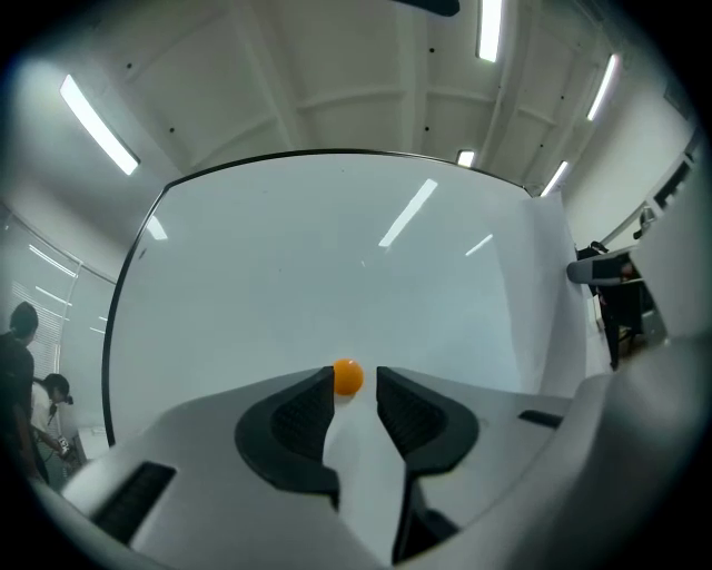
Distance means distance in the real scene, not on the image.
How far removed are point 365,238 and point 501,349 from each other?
8.47 inches

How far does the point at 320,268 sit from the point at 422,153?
10.406ft

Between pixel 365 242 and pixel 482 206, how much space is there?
0.289 m

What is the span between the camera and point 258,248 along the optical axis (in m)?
0.180

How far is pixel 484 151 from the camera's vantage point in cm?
208.8

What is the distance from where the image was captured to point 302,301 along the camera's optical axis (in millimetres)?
159

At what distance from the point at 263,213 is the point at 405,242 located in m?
0.197

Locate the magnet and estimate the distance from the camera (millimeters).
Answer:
[347,376], 132 millimeters

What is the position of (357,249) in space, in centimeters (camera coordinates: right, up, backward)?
(0.2, 4.1, -19.3)

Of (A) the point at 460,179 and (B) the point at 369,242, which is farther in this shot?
(A) the point at 460,179

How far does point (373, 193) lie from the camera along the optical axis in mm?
247

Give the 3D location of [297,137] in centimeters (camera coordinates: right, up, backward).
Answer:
(-77.6, 196.7, -174.9)

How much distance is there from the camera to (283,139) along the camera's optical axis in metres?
1.713

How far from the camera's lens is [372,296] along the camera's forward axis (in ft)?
0.556

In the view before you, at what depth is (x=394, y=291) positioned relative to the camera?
17.5 cm

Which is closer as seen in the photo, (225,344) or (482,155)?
(225,344)

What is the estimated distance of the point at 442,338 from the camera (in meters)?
0.157

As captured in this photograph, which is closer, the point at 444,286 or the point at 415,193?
the point at 444,286
